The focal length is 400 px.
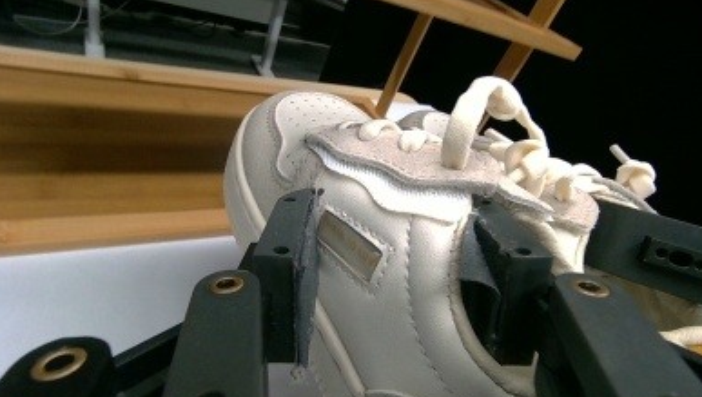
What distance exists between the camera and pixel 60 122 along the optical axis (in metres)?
0.31

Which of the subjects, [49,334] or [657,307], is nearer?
[657,307]

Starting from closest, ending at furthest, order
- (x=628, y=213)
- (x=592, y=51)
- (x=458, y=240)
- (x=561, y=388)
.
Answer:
(x=561, y=388) → (x=458, y=240) → (x=628, y=213) → (x=592, y=51)

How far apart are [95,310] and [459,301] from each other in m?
0.21

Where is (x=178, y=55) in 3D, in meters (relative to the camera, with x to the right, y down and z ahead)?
(-0.798, -0.663, 1.822)

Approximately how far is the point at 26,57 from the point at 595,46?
1179 millimetres

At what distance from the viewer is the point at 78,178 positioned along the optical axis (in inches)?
10.71

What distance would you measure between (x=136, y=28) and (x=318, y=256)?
219.4 centimetres

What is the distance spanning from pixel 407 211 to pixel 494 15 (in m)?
0.23

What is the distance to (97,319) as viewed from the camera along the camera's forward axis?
0.691 ft

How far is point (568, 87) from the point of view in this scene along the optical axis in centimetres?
108.5

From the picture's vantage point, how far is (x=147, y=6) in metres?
1.94

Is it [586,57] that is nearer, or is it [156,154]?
[156,154]

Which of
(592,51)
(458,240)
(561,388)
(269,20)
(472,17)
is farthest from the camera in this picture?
(269,20)

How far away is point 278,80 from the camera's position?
52.6 cm

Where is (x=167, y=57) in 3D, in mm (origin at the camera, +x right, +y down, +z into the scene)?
(-823, -635, 1766)

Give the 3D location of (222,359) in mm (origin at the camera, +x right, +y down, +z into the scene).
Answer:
(-17, 22, 53)

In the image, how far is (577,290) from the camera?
0.07m

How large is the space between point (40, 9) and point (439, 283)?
87.51 inches

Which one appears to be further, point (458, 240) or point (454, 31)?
point (454, 31)

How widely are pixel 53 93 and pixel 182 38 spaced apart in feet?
6.10

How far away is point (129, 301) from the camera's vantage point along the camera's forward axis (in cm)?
22.5

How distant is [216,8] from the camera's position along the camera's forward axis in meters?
1.74
